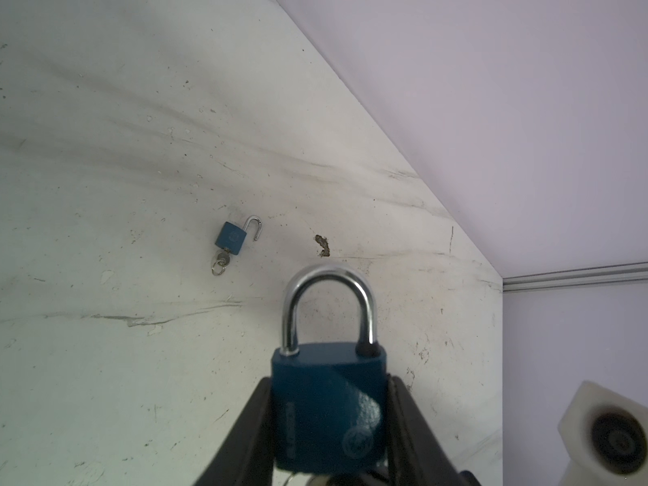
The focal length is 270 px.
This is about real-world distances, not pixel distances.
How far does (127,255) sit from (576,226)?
773 millimetres

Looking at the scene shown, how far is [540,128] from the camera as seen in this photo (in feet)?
1.440

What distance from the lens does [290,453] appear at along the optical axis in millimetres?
83

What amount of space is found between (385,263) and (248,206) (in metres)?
0.238

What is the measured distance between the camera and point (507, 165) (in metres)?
0.509

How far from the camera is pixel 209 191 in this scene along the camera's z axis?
28.9 centimetres

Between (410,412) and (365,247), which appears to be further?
(365,247)

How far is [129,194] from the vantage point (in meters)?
0.246

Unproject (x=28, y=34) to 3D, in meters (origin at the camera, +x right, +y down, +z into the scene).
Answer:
(-0.236, -0.156, 0.224)

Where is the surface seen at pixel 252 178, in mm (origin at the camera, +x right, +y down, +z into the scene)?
(-83, -71, 324)

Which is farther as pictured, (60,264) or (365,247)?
(365,247)

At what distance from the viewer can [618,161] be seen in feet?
1.435

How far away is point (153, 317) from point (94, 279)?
0.051 metres

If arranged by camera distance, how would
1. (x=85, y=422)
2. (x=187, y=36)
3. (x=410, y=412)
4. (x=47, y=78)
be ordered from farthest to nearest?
(x=187, y=36)
(x=47, y=78)
(x=85, y=422)
(x=410, y=412)

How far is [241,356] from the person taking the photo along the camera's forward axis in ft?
0.910

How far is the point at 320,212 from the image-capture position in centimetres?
37.9

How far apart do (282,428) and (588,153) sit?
612 millimetres

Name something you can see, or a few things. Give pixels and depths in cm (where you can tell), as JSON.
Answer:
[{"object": "blue padlock", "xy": [329, 404], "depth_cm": 8.3}, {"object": "closed silver shackle", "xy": [329, 303]}]
